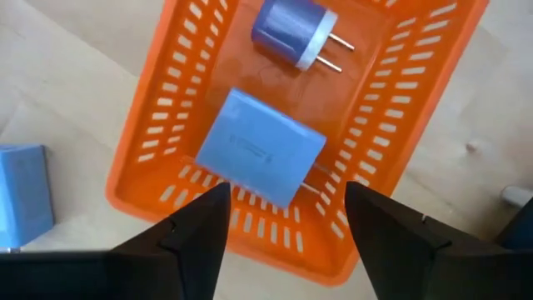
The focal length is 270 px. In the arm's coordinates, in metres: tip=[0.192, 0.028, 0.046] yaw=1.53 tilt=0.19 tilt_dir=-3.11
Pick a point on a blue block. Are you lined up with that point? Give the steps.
Blue block: pixel (260, 147)
Where the gripper would land: (288, 180)
Gap right in the image ≈ -0.014 m
Gap up in the image ≈ 0.015 m
Image right, in the arm's axes = (cos(yaw), sin(yaw)) = (cos(1.53), sin(1.53)) = (0.041, 0.999)
Image up, in the arm's axes = (-sin(yaw), cos(yaw)) = (-0.999, 0.041)
Move = gap right × image right + gap up × image up = -0.014 × (0.041, 0.999) + 0.015 × (-0.999, 0.041) = (-0.016, -0.013) m
New position = tip + move = (0.192, 0.028) + (-0.016, -0.013) = (0.176, 0.015) m
Length of the move = √((-0.016)² + (-0.013)²) = 0.021 m
Lined up (within 0.02 m)? 0.021 ≥ 0.02, so no
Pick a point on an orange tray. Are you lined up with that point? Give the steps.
Orange tray: pixel (404, 134)
Where the gripper would land: (288, 180)
Gap right in the image ≈ 0.046 m
Gap up in the image ≈ 0.024 m
Image right, in the arm's axes = (cos(yaw), sin(yaw)) = (cos(1.53), sin(1.53)) = (0.041, 0.999)
Image up, in the arm's axes = (-sin(yaw), cos(yaw)) = (-0.999, 0.041)
Move = gap right × image right + gap up × image up = 0.046 × (0.041, 0.999) + 0.024 × (-0.999, 0.041) = (-0.022, 0.047) m
New position = tip + move = (0.192, 0.028) + (-0.022, 0.047) = (0.170, 0.075) m
Length of the move = √((-0.022)² + 0.047²) = 0.052 m
Lined up (within 0.02 m)? 0.052 ≥ 0.02, so no
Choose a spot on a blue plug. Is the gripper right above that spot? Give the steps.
Blue plug: pixel (291, 31)
Where the gripper would land: (288, 180)
Gap right in the image ≈ 0.001 m
Gap up in the image ≈ 0.069 m
Image right, in the arm's axes = (cos(yaw), sin(yaw)) = (cos(1.53), sin(1.53)) = (0.041, 0.999)
Image up, in the arm's axes = (-sin(yaw), cos(yaw)) = (-0.999, 0.041)
Move = gap right × image right + gap up × image up = 0.001 × (0.041, 0.999) + 0.069 × (-0.999, 0.041) = (-0.069, 0.004) m
New position = tip + move = (0.192, 0.028) + (-0.069, 0.004) = (0.123, 0.032) m
Length of the move = √((-0.069)² + 0.004²) = 0.069 m
Lined up (within 0.02 m)? 0.069 ≥ 0.02, so no
